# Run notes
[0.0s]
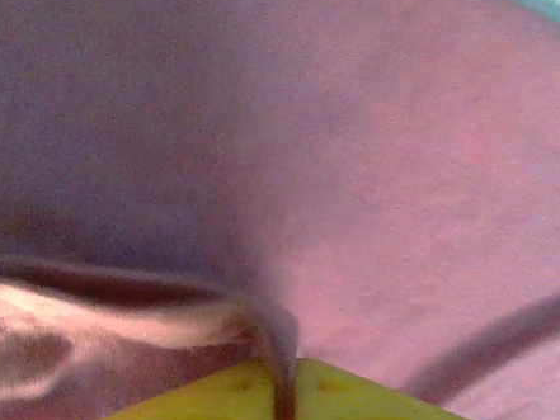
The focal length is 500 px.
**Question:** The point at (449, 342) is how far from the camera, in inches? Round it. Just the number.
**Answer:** 6

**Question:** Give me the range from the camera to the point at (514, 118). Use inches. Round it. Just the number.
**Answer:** 6

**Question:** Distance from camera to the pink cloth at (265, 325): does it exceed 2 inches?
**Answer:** Yep

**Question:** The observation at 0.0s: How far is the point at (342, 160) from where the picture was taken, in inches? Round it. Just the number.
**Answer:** 5

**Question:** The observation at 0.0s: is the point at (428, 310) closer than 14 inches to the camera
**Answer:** Yep

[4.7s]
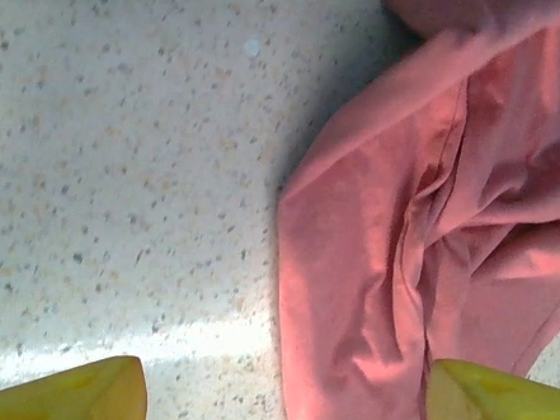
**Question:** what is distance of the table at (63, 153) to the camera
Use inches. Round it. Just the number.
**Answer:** 8

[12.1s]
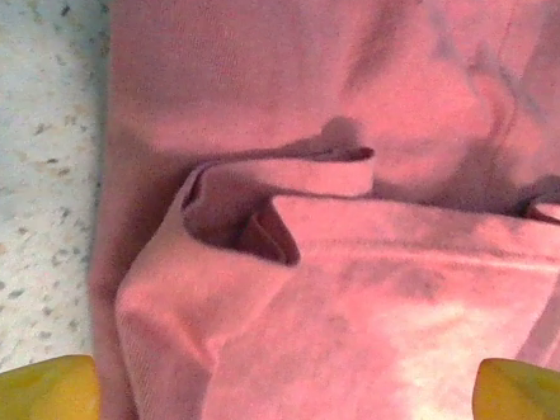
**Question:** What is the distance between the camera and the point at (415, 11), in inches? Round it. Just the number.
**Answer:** 7

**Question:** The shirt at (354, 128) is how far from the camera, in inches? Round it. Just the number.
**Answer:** 7

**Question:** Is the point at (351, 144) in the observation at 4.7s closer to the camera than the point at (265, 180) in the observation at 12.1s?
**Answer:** Nope

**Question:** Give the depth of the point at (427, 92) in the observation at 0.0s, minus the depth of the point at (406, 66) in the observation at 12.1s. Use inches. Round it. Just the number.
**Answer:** -2

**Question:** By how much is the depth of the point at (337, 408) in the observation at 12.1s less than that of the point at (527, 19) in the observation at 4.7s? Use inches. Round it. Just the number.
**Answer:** 1

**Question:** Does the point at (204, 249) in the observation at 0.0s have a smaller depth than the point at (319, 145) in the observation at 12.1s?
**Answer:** Yep

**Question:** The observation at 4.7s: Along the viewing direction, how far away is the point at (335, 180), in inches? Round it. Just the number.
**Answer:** 9

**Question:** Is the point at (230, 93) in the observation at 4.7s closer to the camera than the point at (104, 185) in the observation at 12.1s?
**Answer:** Nope

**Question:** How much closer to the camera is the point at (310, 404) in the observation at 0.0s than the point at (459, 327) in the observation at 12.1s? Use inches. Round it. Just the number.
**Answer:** 5

